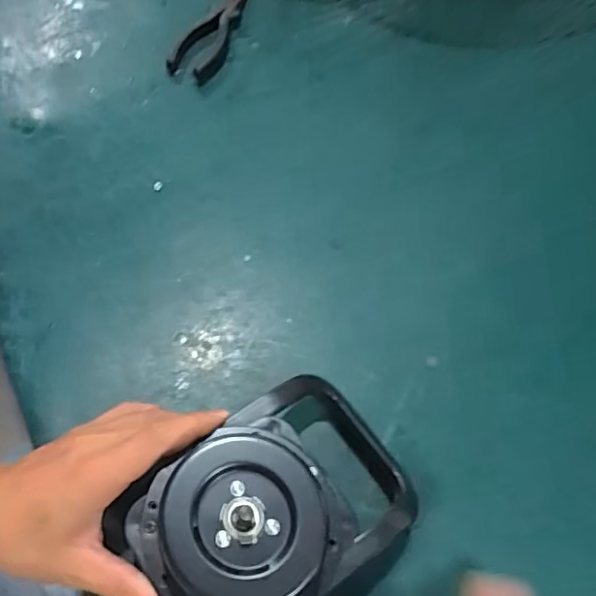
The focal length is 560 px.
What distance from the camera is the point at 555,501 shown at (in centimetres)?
41.0

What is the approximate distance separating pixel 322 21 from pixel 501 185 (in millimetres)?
245

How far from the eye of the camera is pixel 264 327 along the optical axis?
43.9 centimetres

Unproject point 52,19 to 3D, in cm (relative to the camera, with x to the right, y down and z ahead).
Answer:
(-24.9, -28.2, 54.0)

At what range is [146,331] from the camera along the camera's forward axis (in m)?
0.42

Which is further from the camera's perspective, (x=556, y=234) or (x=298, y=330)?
(x=556, y=234)

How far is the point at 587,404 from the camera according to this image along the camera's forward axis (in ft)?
1.45

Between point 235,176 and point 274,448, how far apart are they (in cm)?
25.9

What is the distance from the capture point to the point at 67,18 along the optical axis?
555 mm

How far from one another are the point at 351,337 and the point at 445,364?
7.1 centimetres

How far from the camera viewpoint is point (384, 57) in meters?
0.57

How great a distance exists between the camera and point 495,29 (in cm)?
58.3

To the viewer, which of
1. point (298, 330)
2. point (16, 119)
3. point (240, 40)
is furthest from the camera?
point (240, 40)

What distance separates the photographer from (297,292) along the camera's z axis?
1.499 ft

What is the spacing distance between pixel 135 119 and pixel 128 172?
0.226 ft

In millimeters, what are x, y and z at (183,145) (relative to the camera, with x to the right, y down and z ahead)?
(-107, -139, 505)

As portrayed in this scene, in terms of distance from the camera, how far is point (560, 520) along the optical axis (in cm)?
40.4

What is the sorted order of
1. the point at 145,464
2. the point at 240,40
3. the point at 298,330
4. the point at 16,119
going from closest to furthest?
the point at 145,464 → the point at 298,330 → the point at 16,119 → the point at 240,40

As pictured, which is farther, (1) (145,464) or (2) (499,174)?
(2) (499,174)

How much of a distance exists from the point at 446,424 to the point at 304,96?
322 millimetres

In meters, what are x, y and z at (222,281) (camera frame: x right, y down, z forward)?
(-0.063, -0.013, 0.449)

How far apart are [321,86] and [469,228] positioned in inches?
7.63
